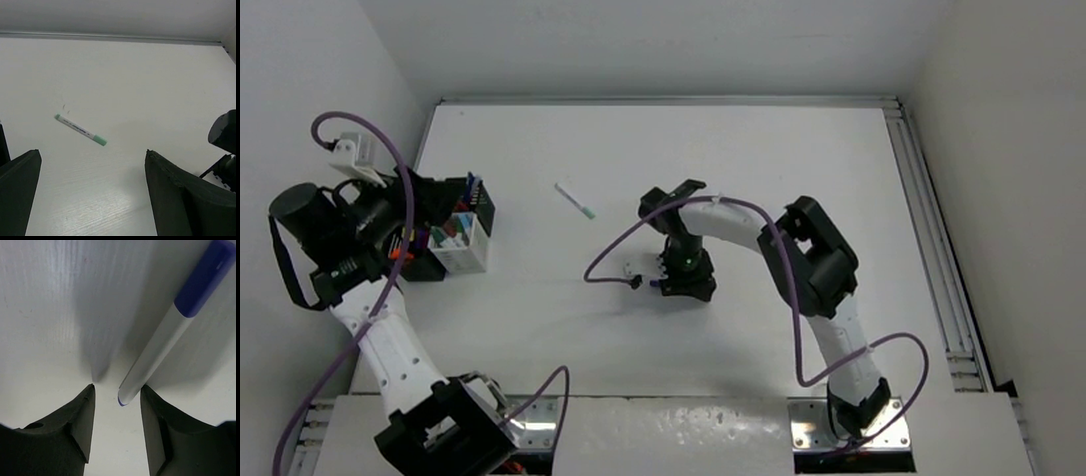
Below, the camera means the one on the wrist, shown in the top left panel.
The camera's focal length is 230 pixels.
What lateral correction lines the TCP up with the green-capped pen at (81, 129)? (in inches) Digits only. Use signs: + is right.
Answer:
-1.3
What's the camera's distance to the green-capped pen at (81, 129)? (in inches) Digits only.
Answer:
19.8
